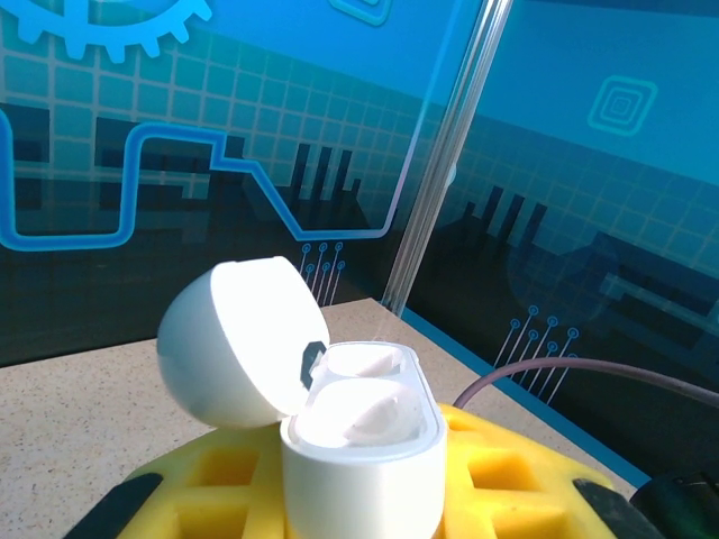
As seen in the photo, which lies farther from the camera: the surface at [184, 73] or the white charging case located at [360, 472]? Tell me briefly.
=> Probably the surface at [184, 73].
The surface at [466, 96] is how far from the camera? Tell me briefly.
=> Roughly 785 millimetres from the viewpoint.
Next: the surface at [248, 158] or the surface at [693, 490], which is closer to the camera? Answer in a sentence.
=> The surface at [693, 490] is the nearer one.
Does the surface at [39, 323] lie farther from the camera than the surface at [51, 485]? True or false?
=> True
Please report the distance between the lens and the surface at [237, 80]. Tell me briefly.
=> About 533 millimetres.
